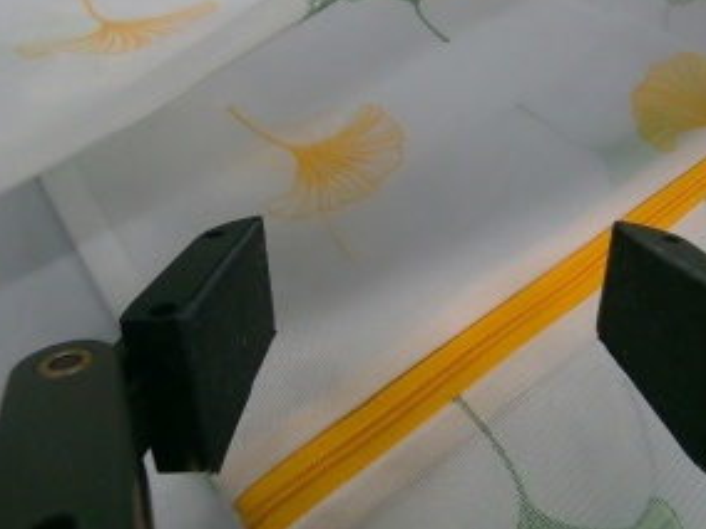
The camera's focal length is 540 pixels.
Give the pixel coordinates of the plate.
I'd need a view that shows the plate, and this one doesn't.
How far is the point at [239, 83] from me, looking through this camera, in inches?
7.6 inches.
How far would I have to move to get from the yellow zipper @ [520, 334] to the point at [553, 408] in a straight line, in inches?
0.8 inches.
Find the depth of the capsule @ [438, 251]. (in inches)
There isn't a capsule in this view.
